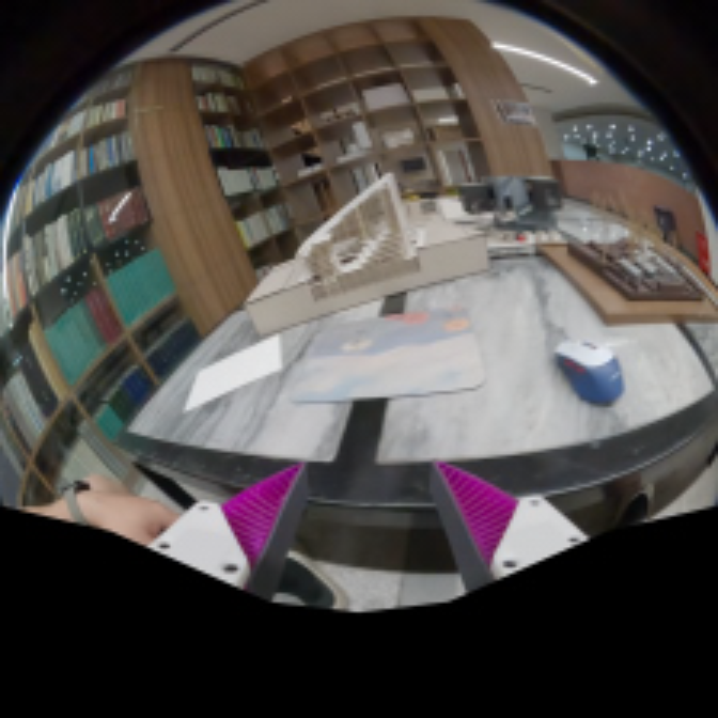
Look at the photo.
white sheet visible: true
